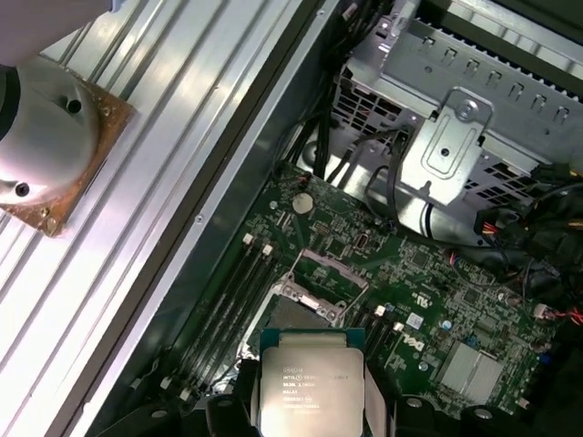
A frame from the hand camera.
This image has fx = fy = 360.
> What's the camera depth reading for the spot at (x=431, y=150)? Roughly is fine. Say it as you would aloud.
twenty-seven centimetres
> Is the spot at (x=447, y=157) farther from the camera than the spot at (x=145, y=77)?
no
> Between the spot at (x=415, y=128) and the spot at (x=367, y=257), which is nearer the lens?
the spot at (x=415, y=128)
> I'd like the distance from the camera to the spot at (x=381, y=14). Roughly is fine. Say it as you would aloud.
twenty-five centimetres
